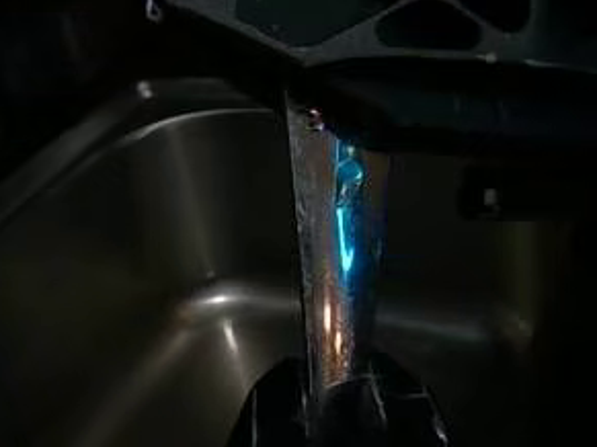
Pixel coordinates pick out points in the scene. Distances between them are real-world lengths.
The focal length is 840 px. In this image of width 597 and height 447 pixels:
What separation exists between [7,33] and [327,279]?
0.617m

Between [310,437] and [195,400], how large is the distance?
55.8 cm

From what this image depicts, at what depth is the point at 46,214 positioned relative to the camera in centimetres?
57.7

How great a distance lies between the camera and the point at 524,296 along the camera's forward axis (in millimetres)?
628

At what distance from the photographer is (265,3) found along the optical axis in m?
0.080

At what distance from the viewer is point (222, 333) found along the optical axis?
2.234ft

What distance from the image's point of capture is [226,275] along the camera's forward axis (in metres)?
0.689

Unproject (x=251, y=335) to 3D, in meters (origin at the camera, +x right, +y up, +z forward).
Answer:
(-0.040, -0.092, 0.678)

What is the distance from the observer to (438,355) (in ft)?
2.091

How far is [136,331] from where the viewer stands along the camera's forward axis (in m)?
0.646

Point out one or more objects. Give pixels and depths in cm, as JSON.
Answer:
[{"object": "metal utensil", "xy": [329, 265], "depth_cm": 8.6}]

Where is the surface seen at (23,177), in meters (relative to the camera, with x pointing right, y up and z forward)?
(-0.193, 0.033, 0.576)

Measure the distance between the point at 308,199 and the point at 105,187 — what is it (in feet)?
1.804

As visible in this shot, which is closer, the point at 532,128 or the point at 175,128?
the point at 532,128

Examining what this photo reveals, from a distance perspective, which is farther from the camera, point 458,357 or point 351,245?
point 458,357

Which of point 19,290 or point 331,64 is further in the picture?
point 19,290

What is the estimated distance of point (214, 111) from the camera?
2.150ft

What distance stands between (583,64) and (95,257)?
0.553 m
